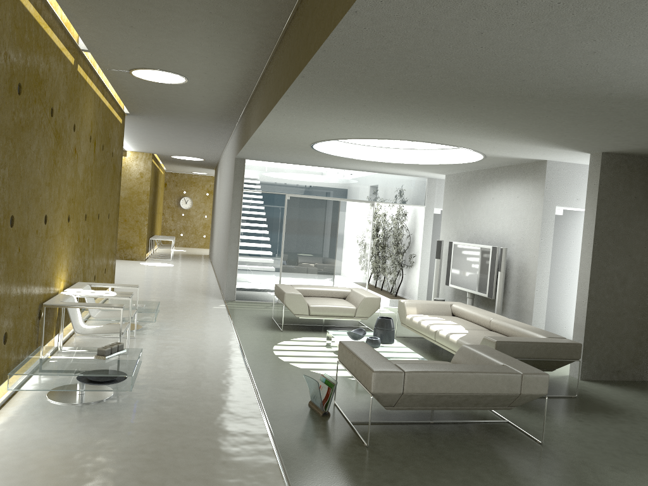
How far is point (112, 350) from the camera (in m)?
4.95
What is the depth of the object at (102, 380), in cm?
465.5
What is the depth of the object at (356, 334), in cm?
698.2
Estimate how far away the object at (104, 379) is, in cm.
465.5
